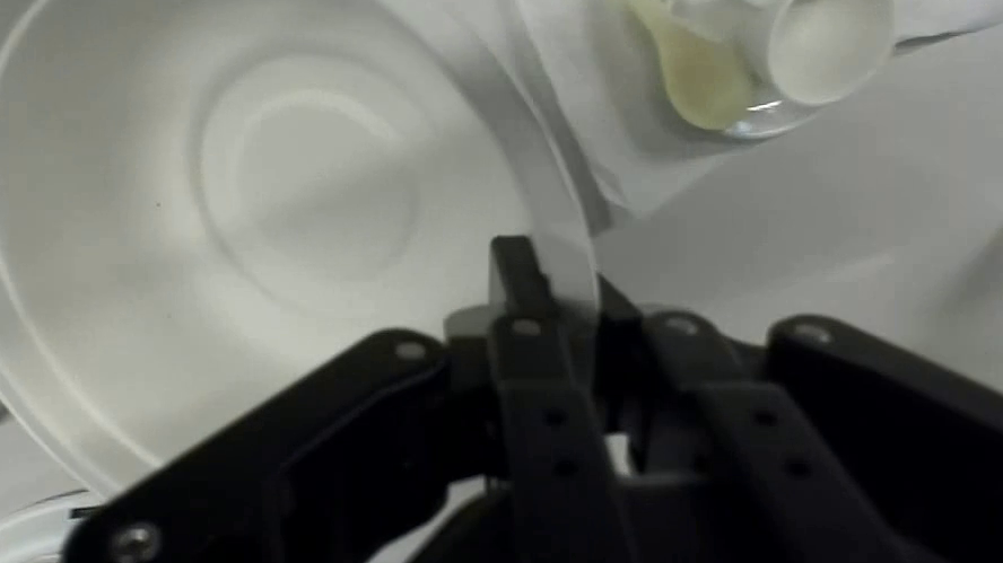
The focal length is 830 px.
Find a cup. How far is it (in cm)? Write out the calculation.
Position in the image: (818, 26)
Opposite edges: (739, 43), (894, 21)
Apparent span = √((894 − 739)² + (43 − 21)²) = 157 px
Real span ≈ 7.0 cm
Distance from the camera = focal length × real span ÷ apparent span = 830 × 7.0 ÷ 157 = 37.0 cm
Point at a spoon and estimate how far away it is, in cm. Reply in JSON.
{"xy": [701, 68], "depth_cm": 38.6}
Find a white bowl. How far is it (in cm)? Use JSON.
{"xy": [235, 152], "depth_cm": 20.7}
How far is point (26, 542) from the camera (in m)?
0.417
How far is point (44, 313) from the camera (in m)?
0.209
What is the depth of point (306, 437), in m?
0.102
